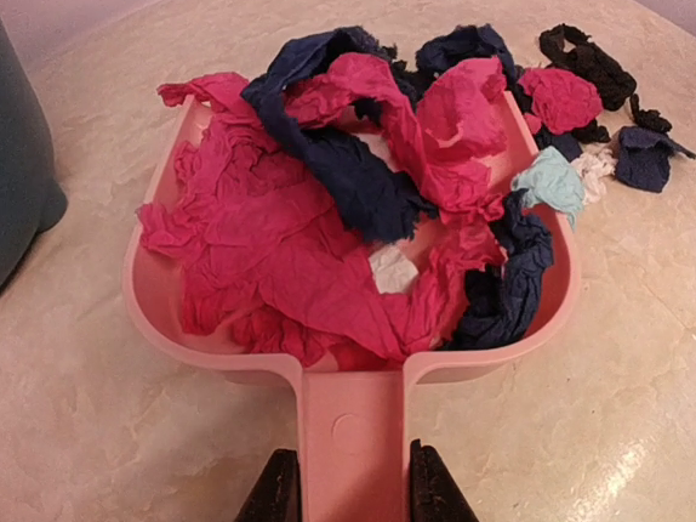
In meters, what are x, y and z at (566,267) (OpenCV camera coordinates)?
(0.062, 0.002, 0.110)

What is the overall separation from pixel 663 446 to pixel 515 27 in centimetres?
36.8

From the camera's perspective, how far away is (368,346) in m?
0.107

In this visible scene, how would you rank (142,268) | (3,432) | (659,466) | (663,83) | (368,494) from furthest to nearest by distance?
1. (663,83)
2. (3,432)
3. (659,466)
4. (142,268)
5. (368,494)

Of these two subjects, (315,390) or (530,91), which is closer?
(315,390)

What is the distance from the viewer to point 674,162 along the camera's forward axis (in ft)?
0.808

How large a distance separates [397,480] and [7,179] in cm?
24.4

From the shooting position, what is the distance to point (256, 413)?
0.177 m

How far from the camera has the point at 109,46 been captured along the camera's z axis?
1.247ft

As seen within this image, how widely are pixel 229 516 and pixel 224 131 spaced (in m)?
0.151

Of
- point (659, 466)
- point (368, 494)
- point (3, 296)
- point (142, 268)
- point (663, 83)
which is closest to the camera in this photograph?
point (368, 494)

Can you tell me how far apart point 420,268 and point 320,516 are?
7.4 cm

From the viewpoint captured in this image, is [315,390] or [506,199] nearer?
[315,390]

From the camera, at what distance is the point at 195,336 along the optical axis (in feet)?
0.398

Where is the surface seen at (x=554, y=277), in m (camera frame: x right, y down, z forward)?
(0.060, 0.005, 0.115)

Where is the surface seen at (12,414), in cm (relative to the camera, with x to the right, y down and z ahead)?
(-18.4, 8.5, 17.5)

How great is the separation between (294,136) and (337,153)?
0.013m

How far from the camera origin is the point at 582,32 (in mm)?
348

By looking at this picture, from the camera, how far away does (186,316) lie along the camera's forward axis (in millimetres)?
122

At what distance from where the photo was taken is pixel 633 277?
20.0 cm

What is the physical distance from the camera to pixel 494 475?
156 mm

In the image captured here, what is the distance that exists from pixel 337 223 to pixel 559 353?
131mm

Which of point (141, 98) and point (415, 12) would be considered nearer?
point (141, 98)
